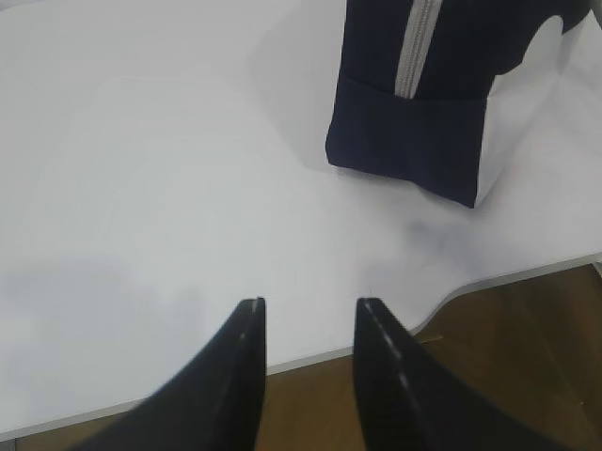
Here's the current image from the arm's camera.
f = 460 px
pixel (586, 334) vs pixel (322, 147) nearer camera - pixel (322, 147)
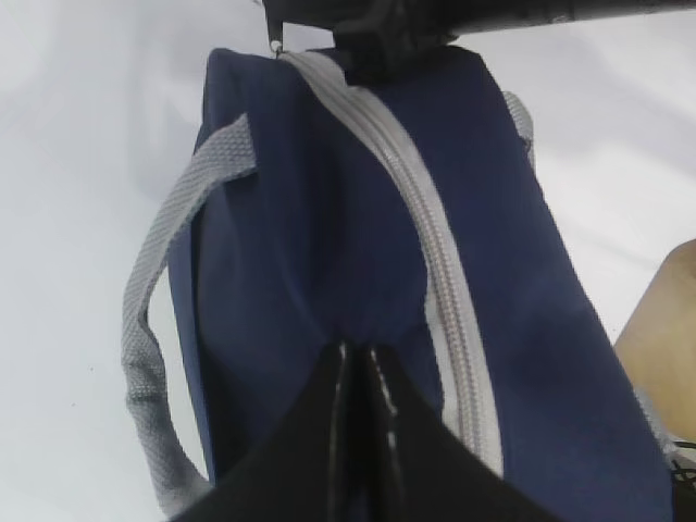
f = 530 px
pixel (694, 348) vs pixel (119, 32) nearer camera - pixel (119, 32)
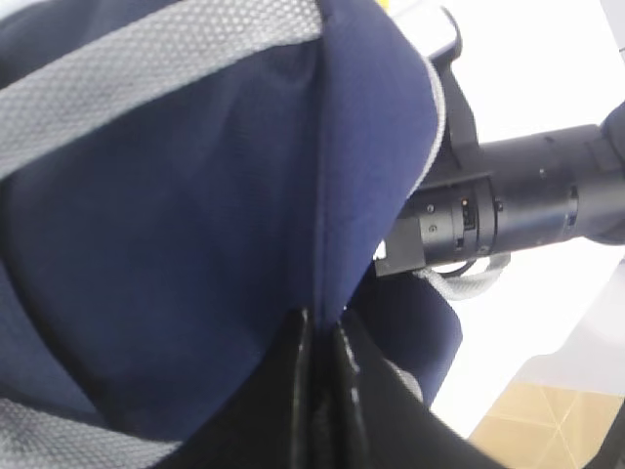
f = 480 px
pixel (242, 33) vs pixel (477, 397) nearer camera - pixel (242, 33)
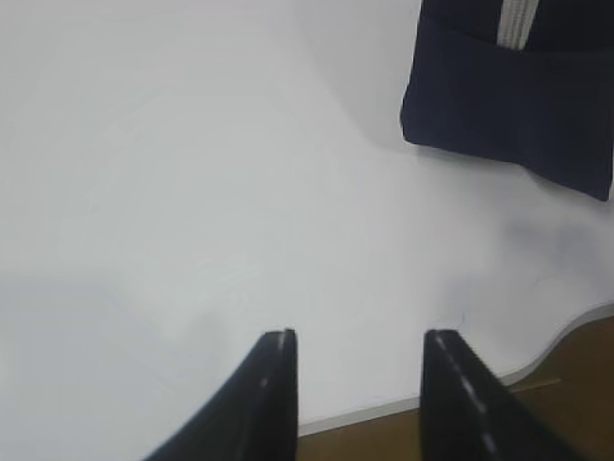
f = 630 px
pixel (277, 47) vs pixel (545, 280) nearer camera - pixel (545, 280)
